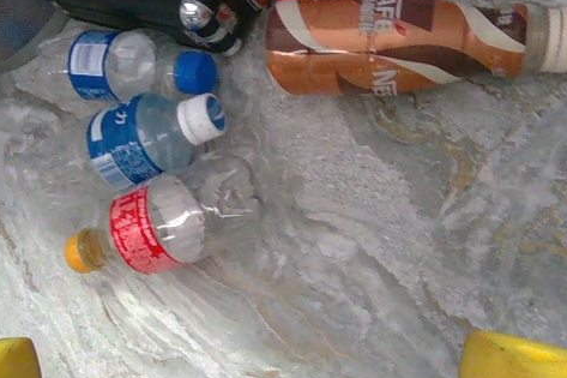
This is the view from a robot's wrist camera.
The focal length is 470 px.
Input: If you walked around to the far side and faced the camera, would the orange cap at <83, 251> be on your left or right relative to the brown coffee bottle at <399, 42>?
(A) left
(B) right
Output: (B)
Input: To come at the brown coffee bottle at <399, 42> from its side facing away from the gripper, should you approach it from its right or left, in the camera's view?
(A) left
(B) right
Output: (B)
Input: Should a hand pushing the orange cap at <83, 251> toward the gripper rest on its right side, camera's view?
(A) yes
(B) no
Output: (B)
